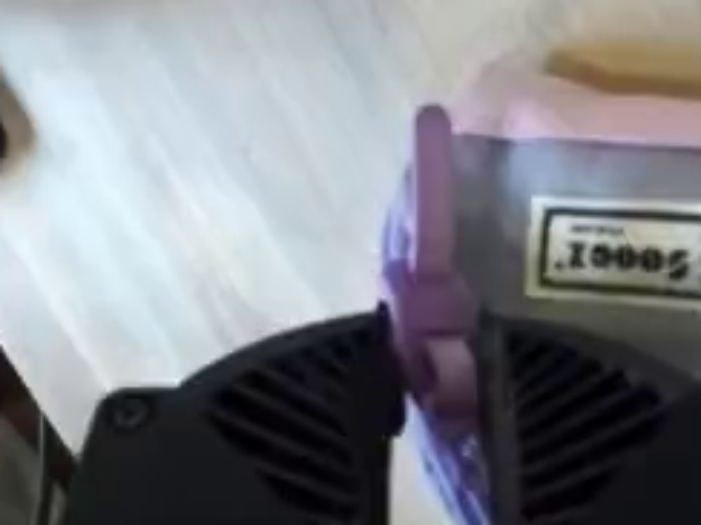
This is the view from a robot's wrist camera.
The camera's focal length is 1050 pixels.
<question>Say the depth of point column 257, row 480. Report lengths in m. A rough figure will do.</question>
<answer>0.14m</answer>
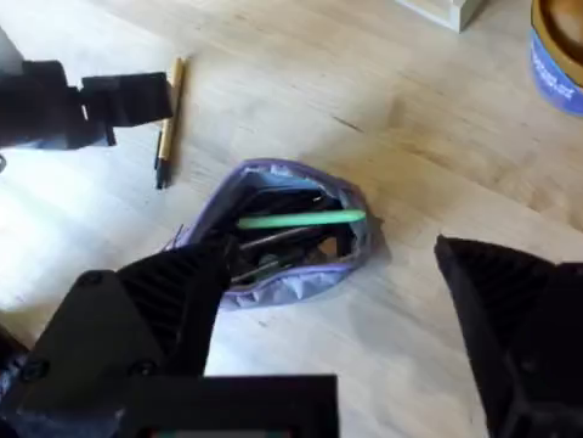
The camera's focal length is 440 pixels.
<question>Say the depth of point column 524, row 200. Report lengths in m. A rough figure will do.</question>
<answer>0.37m</answer>
